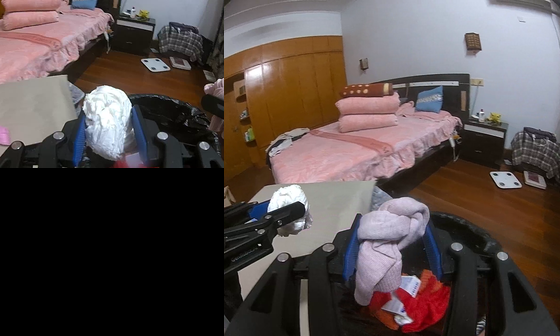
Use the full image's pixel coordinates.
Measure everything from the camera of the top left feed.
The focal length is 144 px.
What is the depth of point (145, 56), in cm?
183.7
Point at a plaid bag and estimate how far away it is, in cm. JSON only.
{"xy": [180, 40], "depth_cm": 167.5}
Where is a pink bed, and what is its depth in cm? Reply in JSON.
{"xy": [11, 48], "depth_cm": 76.8}
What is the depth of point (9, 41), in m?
0.862
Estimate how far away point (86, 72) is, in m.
1.414
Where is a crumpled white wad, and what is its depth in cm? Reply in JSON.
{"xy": [108, 122], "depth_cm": 9.9}
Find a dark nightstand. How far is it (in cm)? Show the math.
Pixel: (132, 31)
Edges: (113, 32), (152, 37)
Size in pixels = √((152 − 113)² + (37 − 32)²) = 39 px
Actual size ≈ 49.7 cm
Depth = focal length × actual size / size in pixels = 144 × 49.7 / 39 = 183.5 cm
